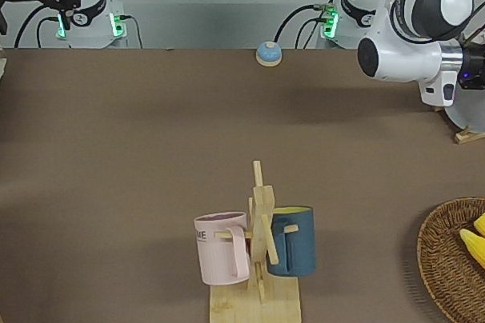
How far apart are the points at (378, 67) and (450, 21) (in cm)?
14.0
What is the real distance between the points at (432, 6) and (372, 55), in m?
0.13
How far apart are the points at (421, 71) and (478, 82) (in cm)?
20.2
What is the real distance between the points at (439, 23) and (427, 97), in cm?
21.2
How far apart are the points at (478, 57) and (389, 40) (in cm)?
19.4
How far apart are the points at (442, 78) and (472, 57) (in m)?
0.07
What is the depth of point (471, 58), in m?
0.92
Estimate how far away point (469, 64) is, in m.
0.92
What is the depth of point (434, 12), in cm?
77.8
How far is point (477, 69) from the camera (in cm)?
92.9
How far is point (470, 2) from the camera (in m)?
0.79
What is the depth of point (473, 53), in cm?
92.1
